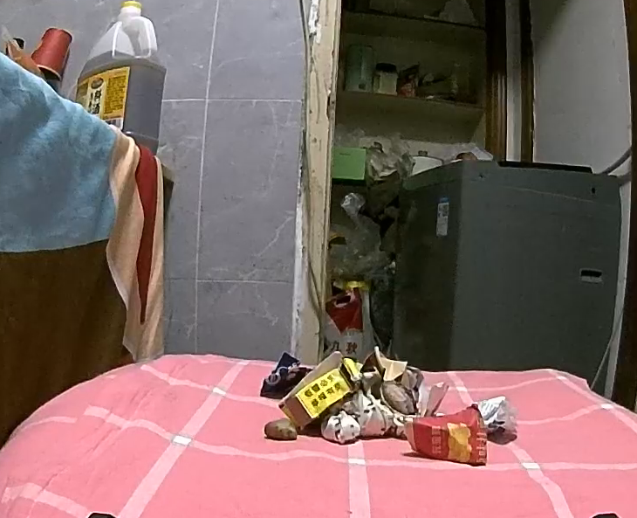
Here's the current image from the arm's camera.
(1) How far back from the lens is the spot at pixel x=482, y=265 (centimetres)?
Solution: Roughly 124.2 cm from the viewpoint.
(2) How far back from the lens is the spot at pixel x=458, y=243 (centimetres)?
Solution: Roughly 123.6 cm from the viewpoint.
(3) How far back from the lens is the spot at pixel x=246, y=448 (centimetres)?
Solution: Roughly 30.3 cm from the viewpoint.
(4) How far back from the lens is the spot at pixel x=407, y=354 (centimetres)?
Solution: Roughly 158.2 cm from the viewpoint.
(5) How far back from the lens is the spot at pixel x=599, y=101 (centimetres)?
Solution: Roughly 145.8 cm from the viewpoint.
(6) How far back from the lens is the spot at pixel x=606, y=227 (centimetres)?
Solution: Roughly 129.5 cm from the viewpoint.
